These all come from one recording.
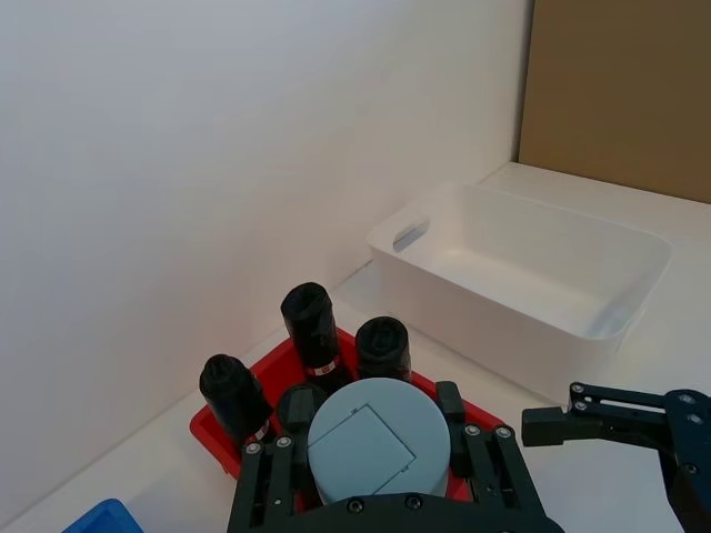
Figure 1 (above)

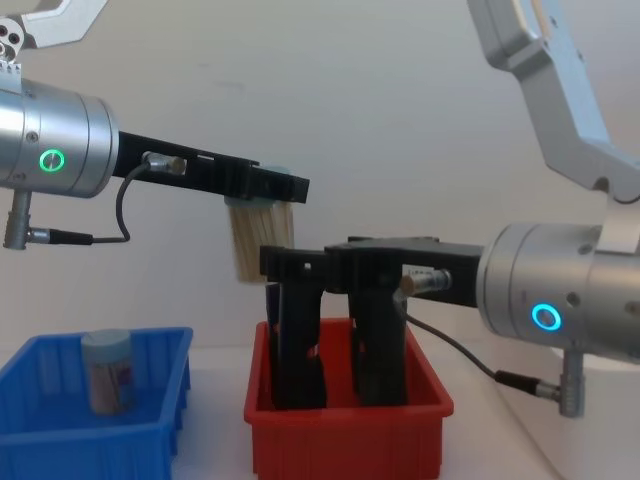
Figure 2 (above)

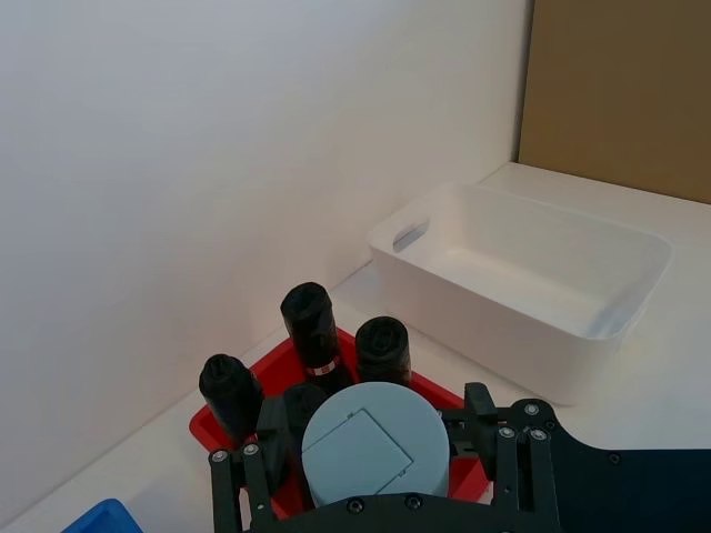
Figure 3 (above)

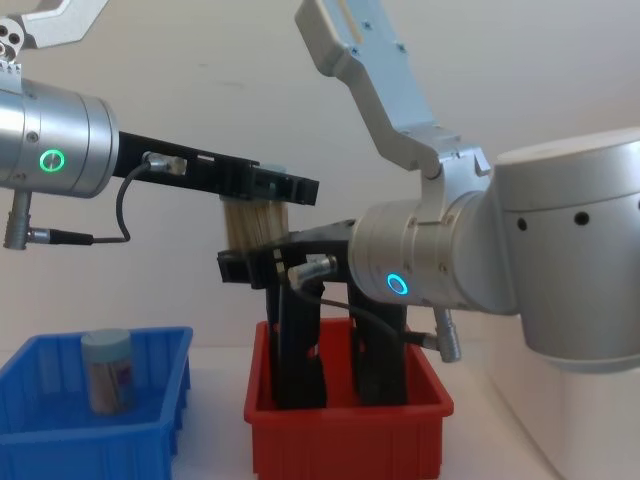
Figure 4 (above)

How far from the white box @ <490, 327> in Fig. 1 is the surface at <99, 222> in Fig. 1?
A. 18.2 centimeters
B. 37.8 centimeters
B

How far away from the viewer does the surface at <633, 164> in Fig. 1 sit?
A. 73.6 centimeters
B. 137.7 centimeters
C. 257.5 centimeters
A

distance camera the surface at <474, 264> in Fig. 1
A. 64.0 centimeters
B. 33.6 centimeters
A

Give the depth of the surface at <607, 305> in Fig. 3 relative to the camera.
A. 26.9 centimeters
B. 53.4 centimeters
B

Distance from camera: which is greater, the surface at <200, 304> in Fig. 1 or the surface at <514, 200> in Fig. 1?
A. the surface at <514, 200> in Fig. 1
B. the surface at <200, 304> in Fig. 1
A

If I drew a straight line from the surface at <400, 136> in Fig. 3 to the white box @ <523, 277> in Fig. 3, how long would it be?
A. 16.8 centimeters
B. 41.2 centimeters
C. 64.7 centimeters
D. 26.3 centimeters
D

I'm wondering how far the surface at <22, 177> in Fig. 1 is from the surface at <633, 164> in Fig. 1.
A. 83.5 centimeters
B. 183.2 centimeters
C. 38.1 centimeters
A

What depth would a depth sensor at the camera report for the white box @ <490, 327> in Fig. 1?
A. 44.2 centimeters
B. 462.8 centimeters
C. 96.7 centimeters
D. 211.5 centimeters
A

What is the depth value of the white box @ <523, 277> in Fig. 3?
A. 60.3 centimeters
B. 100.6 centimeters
A

